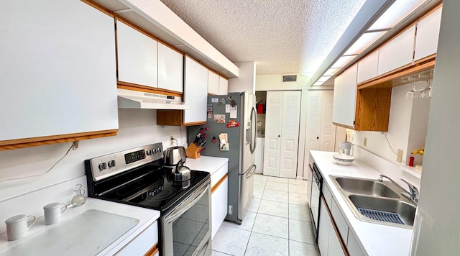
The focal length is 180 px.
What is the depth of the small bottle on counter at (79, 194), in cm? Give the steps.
Edges: (80, 183), (74, 207)
Actual span ≈ 15.4 cm
Apparent span = √((80 - 74)² + (207 - 183)²) = 25 px
Distance from the camera = focal length × actual span / apparent span = 180 × 15.4 / 25 = 110.9 cm
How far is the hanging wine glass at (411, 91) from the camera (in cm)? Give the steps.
Edges: (415, 82), (407, 98)
Actual span ≈ 14.2 cm
Apparent span = √((415 - 407)² + (98 - 82)²) = 18 px
Distance from the camera = focal length × actual span / apparent span = 180 × 14.2 / 18 = 142.0 cm
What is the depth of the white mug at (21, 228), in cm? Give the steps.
Edges: (4, 221), (35, 221)
Actual span ≈ 14.2 cm
Apparent span = 35 - 4 = 31 px
Distance from the camera = focal length × actual span / apparent span = 180 × 14.2 / 31 = 82.5 cm
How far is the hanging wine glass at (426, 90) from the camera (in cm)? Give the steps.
Edges: (427, 80), (426, 98)
Actual span ≈ 12.1 cm
Apparent span = √((427 - 426)² + (98 - 80)²) = 18 px
Distance from the camera = focal length × actual span / apparent span = 180 × 12.1 / 18 = 121.0 cm
